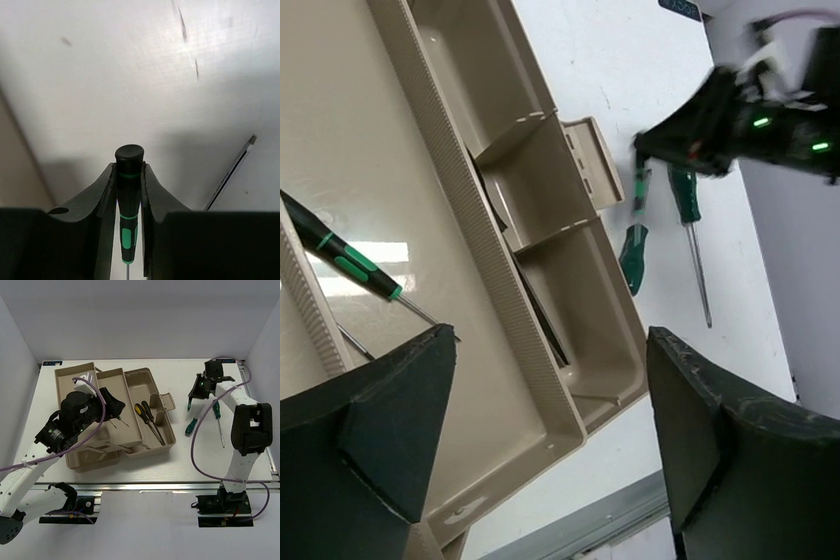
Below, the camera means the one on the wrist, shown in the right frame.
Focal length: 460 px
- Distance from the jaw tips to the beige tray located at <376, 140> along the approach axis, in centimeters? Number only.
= 16.8
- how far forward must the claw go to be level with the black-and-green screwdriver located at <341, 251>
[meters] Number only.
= 0.093
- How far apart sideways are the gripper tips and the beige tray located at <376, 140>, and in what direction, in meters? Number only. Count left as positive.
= 0.114
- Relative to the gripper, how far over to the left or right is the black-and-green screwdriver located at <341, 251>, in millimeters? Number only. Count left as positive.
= 121
